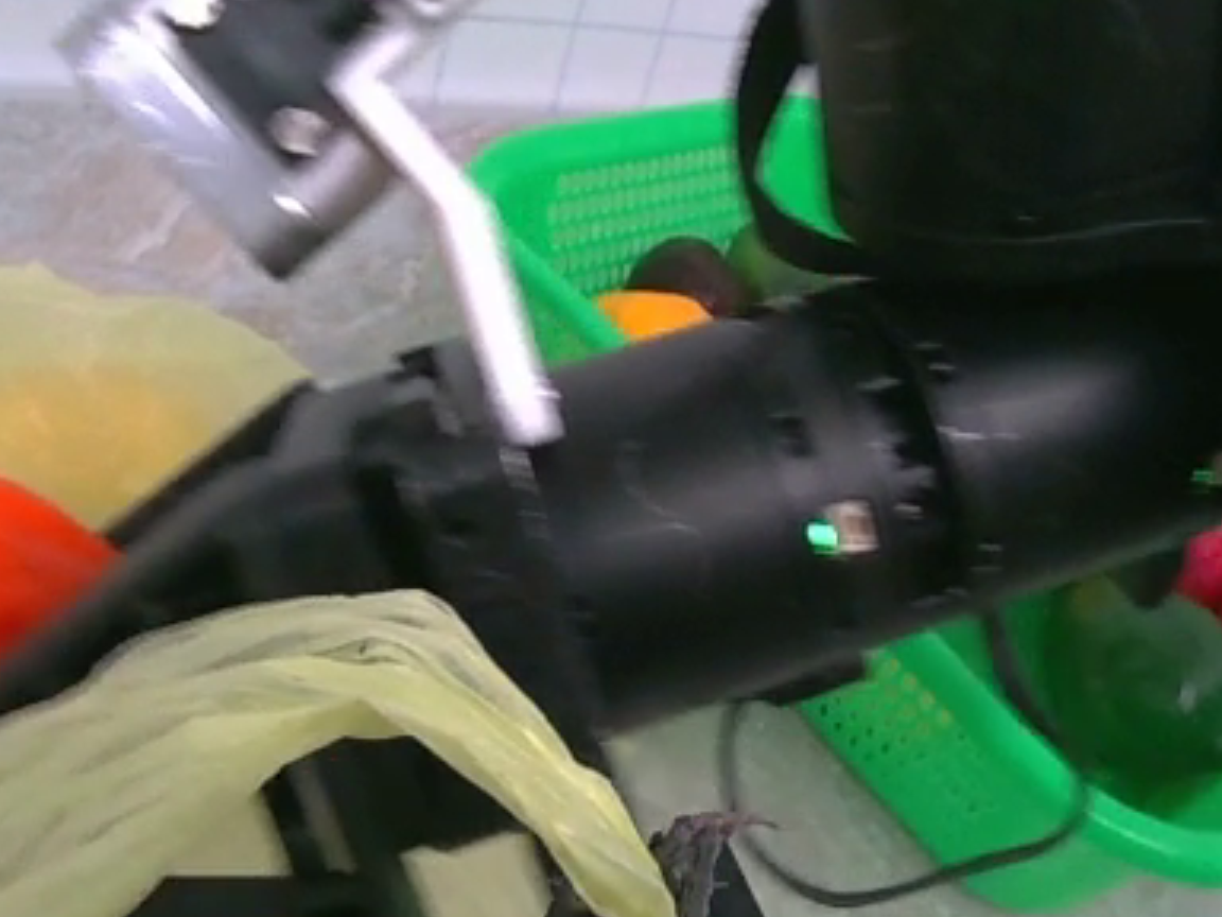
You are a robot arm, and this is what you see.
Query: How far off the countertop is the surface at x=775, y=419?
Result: Relative to the countertop, the height of the surface at x=775, y=419 is 9.5 in.
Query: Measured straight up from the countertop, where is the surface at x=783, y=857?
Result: Relative to the countertop, the height of the surface at x=783, y=857 is 0.0 in.
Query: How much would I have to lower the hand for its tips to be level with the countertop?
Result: The fingertips are 10.1 in off the countertop.
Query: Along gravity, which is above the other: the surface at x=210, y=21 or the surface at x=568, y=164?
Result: The one that's higher is the surface at x=210, y=21.
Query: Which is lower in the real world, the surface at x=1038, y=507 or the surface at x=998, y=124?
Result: Of the surface at x=1038, y=507 and the surface at x=998, y=124, the surface at x=1038, y=507 is lower.
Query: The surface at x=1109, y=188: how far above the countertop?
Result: Measured up from the countertop, the surface at x=1109, y=188 is at 11.1 in.
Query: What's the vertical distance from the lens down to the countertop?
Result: The lens's height over the countertop is 13.5 in.
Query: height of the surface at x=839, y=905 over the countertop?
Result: Relative to the countertop, the height of the surface at x=839, y=905 is 0.0 in.
